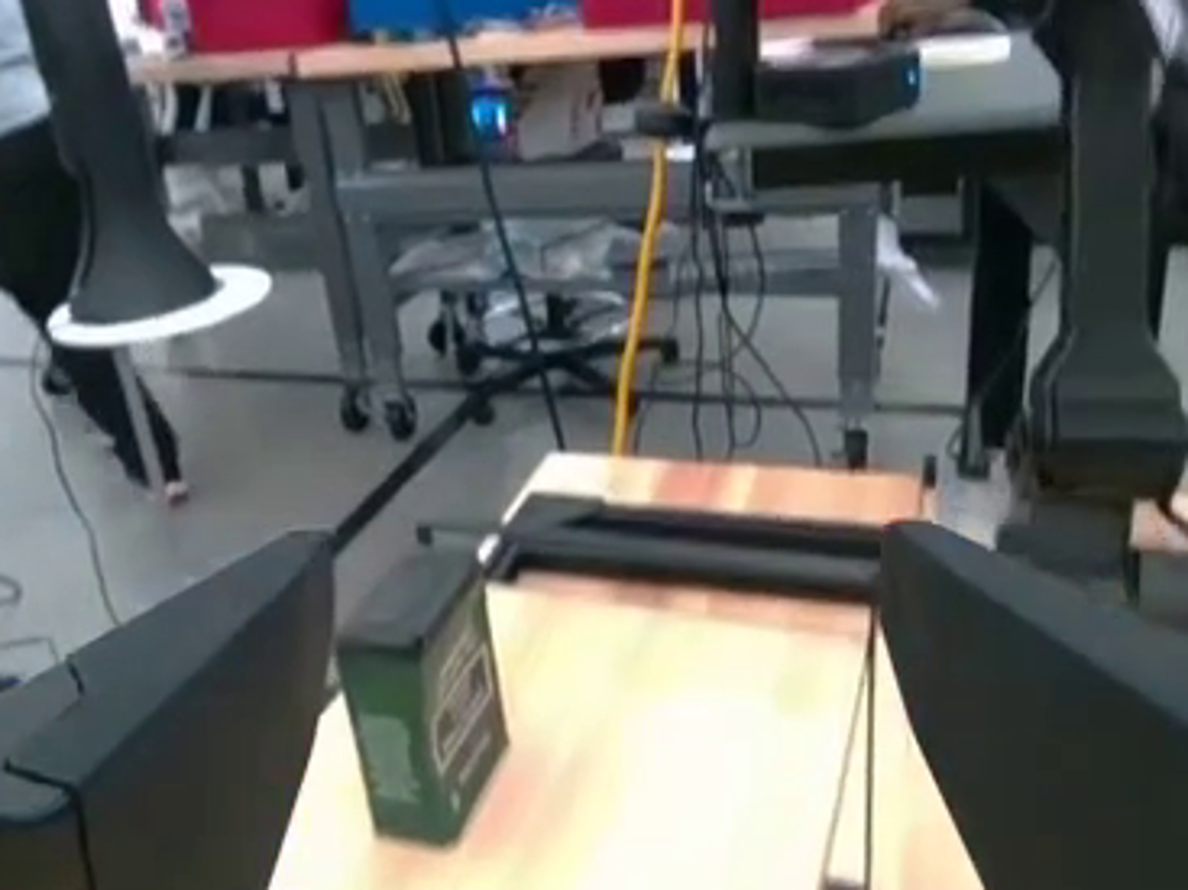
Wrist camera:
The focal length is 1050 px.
how long is the thing, the dark tin about 9.3 cm
Give me the range from the camera to the dark tin. about 32.3 cm
